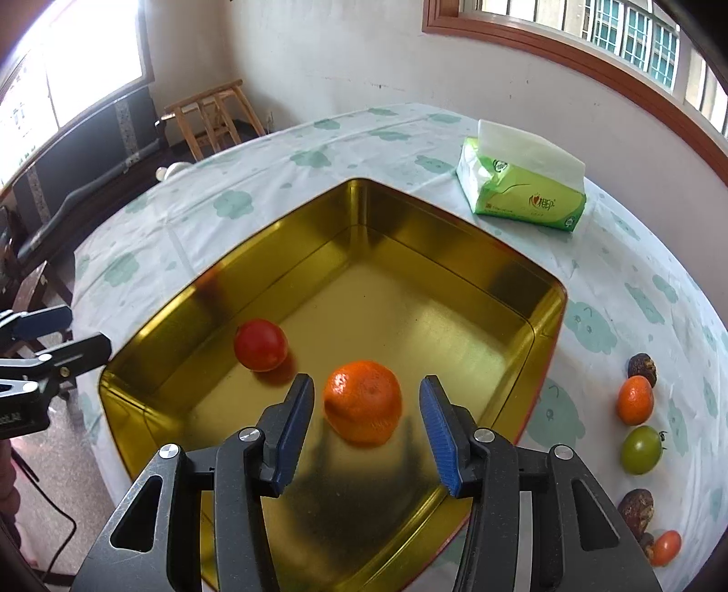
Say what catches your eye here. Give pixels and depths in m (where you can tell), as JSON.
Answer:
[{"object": "orange mandarin", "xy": [363, 401], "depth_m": 0.124}, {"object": "small mandarin", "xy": [635, 400]}, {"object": "green tomato", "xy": [642, 450]}, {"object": "small red tomato", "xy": [667, 547]}, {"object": "gold-lined red tin", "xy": [537, 319], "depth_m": 0.167}, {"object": "green tissue pack", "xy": [523, 191], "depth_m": 0.222}]

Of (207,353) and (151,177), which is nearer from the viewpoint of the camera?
(207,353)

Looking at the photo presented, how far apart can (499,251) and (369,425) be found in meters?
0.13

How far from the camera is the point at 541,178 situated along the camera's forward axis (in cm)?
21.2

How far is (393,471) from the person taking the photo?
0.13 m

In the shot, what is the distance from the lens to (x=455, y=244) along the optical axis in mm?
185

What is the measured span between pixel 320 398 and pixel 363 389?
4.0cm

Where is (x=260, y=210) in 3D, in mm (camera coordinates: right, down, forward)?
(-105, -99, 257)

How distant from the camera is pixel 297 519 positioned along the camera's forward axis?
0.11m

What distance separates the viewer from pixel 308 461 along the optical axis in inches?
5.23

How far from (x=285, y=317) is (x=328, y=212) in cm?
8.3

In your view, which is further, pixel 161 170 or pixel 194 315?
pixel 161 170

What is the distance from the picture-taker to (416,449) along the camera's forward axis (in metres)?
0.14

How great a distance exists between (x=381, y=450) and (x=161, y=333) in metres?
0.14

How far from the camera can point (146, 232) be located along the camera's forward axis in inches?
9.78

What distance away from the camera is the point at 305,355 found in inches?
6.66

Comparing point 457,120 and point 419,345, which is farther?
point 457,120

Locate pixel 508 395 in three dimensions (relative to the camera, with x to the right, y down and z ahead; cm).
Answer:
(8.8, 5.3, 15.2)
